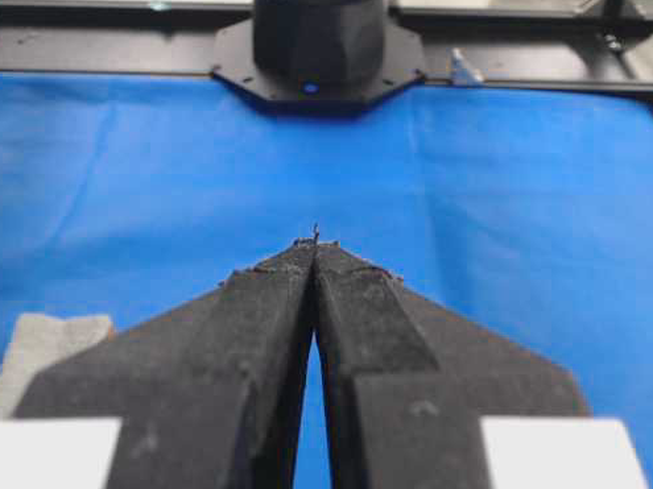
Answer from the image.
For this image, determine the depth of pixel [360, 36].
Estimated at 72.1 cm.
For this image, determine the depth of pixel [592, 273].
Estimated at 56.3 cm.
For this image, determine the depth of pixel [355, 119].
Estimated at 72.1 cm.
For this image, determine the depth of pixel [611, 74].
Estimated at 80.3 cm.
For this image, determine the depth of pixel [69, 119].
Estimated at 70.7 cm.
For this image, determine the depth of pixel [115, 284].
Estimated at 14.4 cm.
